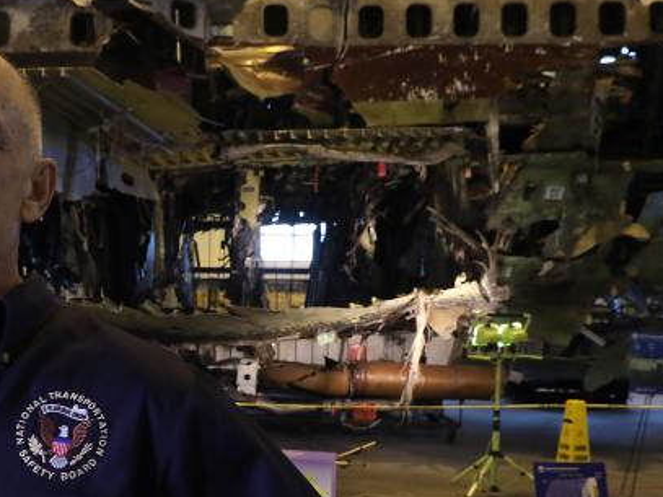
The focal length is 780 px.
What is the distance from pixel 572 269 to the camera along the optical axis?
8957 millimetres

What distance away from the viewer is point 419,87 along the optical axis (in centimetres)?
872

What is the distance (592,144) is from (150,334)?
4.96m

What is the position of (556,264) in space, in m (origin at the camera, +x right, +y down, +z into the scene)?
(2.26, 0.22, 8.78)

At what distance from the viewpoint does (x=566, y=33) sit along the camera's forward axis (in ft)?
29.3

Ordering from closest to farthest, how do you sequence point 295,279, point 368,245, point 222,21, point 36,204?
point 36,204
point 222,21
point 368,245
point 295,279

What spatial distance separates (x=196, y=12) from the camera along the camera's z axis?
8.51m

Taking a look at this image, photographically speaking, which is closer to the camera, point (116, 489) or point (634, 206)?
point (116, 489)

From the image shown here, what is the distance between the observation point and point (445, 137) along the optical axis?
8.69m

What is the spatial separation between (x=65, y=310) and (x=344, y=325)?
7.29m

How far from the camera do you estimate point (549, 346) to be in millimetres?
9432

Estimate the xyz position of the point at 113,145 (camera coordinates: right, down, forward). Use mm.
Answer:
(-2397, -1123, 8432)

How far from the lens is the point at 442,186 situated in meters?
9.23

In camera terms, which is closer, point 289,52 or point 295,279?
point 289,52

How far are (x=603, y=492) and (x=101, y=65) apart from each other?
21.2ft

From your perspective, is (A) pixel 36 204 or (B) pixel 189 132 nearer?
(A) pixel 36 204

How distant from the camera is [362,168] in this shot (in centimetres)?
1027

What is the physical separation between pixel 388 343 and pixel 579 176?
2.50 metres

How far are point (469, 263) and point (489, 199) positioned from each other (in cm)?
78

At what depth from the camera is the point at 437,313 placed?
8.68m

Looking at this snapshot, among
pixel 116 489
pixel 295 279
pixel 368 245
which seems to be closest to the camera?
pixel 116 489

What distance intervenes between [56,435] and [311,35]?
7.89 meters

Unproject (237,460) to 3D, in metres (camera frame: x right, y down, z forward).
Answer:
(-0.15, 0.34, 1.21)
